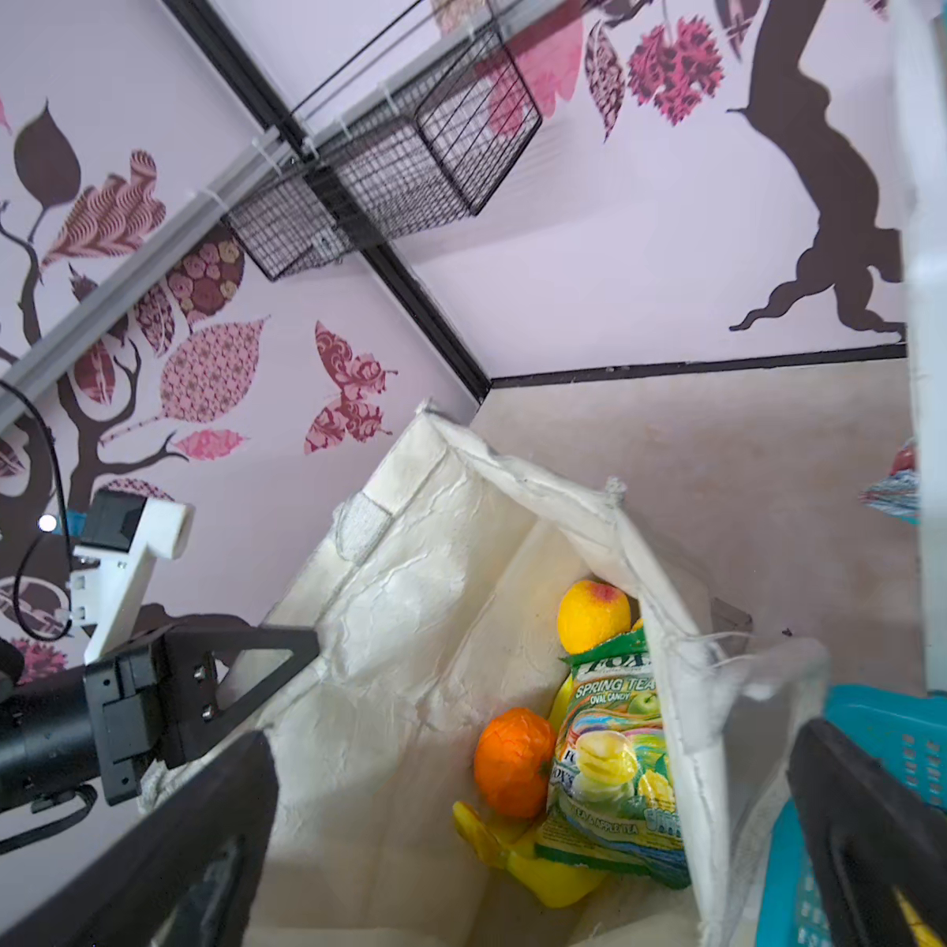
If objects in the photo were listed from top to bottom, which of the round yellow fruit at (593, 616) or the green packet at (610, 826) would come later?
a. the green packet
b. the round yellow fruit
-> a
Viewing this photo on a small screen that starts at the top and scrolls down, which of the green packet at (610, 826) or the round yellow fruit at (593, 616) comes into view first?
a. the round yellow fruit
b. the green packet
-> a
